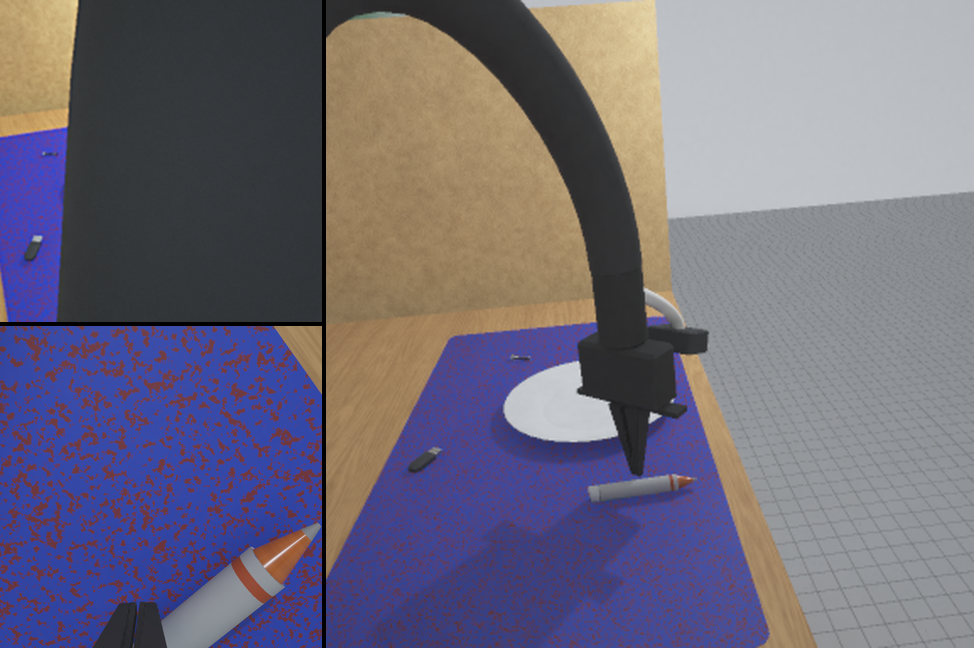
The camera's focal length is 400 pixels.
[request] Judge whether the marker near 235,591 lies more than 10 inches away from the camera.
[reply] no
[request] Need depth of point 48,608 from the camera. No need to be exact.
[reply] roughly 5 inches
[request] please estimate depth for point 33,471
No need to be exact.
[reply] roughly 5 inches
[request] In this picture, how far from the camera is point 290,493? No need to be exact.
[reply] roughly 5 inches
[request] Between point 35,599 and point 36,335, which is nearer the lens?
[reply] point 36,335
